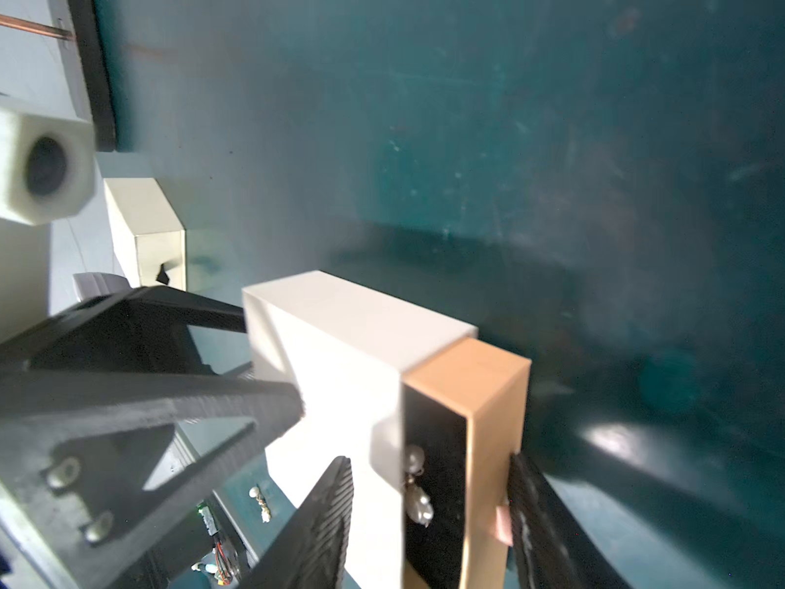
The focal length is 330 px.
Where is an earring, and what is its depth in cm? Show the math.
Position in the image: (418, 508)
Edges: (408, 445), (421, 524)
Size in pixels = sqrt((421 - 408)^2 + (524 - 445)^2) = 80 px
Physical size ≈ 2.1 cm
Distance from the camera = focal length * physical size / size in pixels = 330 * 2.1 / 80 = 8.7 cm
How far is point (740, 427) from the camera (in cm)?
7.1
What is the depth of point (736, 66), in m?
0.062
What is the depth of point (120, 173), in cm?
43.5
